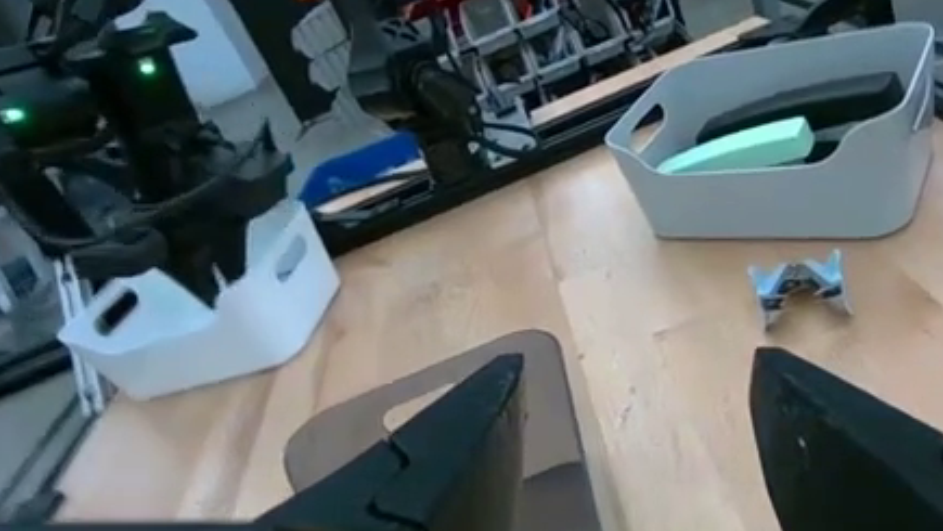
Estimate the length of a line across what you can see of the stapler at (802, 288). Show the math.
True size ~ 4.2 cm
Edges: (760, 296), (841, 281)
Size in the image = sqrt((841 - 760)**2 + (296 - 281)**2) = 82 px
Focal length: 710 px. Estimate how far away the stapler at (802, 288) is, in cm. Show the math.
Depth = focal length * true size / size in the image = 710 * 4.2 / 82 = 36.4 cm
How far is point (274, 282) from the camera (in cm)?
55.5
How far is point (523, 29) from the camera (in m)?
2.21
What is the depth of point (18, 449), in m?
0.62
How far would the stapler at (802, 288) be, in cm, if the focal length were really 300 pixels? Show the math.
Depth = focal length * true size / size in the image = 300 * 4.2 / 82 = 15.4 cm
